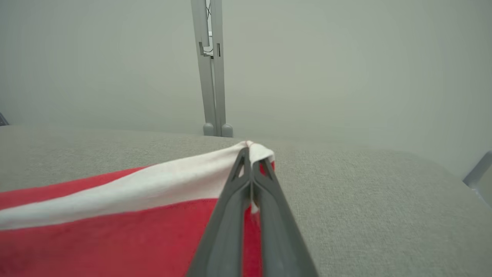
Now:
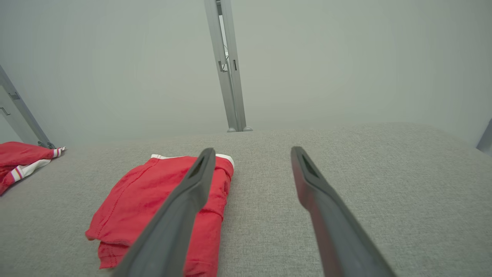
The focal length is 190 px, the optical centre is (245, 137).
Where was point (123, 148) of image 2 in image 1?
[54, 143]
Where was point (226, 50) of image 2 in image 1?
[209, 28]
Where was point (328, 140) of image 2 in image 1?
[315, 170]
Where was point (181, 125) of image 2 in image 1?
[149, 112]
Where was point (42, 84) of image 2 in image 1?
out of view
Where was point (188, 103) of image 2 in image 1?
[159, 87]
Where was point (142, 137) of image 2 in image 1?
[104, 119]
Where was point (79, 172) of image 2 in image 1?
out of view
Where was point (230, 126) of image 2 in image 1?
[206, 120]
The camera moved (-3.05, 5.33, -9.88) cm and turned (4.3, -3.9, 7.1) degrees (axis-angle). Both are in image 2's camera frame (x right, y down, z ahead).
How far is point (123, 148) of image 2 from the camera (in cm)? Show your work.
Match in image 1: (54, 143)
Lens distortion: too large to triangulate
Depth ≈ 46.9 cm
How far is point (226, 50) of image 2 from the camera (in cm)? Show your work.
Match in image 1: (209, 28)
Lens distortion: small
Without the rotation = (209, 28) rotated by (-4.3, 3.9, -7.1) degrees = (212, 52)
Shift in x = 212 - 226 = -14 px
Pixels from centre = 212 - 245 = -33 px
Depth = (focal length * move right - pixels from centre * move ahead) / shift = (190 * (-3.05) - (-33) * (-9.88)) / (-14) = (-579.5 - 326.04) / (-14) = -905.54 / (-14) = 64.7 cm
